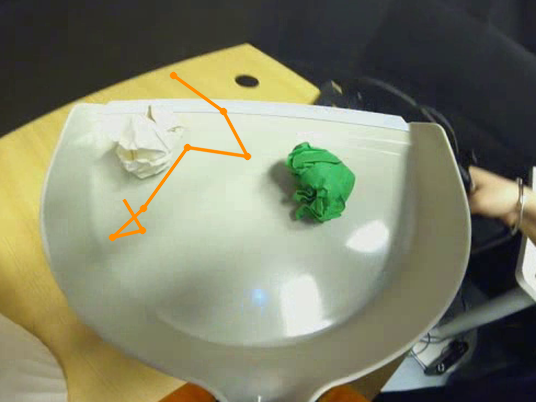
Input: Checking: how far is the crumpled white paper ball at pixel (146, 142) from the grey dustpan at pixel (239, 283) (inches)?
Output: About 3.6 inches, straight-line.
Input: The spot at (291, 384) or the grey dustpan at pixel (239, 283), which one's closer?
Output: That would be the spot at (291, 384).
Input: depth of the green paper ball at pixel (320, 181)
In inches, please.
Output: Close to 6.6 inches.
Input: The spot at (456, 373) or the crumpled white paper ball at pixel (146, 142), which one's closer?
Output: I'd say the crumpled white paper ball at pixel (146, 142).
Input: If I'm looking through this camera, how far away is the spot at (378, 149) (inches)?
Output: About 7.4 inches.
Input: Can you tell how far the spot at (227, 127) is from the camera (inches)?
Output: About 7.1 inches.
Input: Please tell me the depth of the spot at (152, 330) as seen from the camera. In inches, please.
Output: The spot at (152, 330) sits about 5.4 inches away.
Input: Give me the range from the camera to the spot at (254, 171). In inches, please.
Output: Its depth is about 7.0 inches.
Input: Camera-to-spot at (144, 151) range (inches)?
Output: 6.5 inches from the camera.
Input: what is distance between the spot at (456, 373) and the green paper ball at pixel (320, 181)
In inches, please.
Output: About 58.1 inches.
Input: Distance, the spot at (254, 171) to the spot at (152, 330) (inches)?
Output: They're about 4.0 inches apart.
